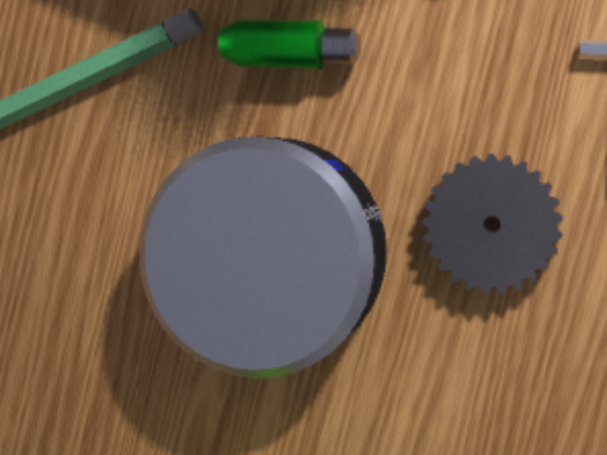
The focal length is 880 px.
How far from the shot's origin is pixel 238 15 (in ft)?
1.117

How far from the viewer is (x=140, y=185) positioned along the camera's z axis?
0.357 meters

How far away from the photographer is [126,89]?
0.355 m

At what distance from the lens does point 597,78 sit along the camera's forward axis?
0.307 meters

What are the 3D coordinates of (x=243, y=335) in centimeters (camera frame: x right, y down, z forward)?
(-2.0, 3.7, 31.4)

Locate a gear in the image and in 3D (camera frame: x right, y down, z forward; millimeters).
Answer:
(482,244), at (64, 6, 313)

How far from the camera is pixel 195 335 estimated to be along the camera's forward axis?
0.318 meters

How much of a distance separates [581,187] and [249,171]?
4.70 inches

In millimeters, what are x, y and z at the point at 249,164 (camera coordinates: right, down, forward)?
(-18, -22, 308)

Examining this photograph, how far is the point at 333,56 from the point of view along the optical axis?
1.044 feet

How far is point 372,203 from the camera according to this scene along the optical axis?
12.65 inches

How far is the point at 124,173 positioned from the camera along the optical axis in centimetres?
35.8

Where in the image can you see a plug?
(288,44)

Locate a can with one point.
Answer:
(261, 255)
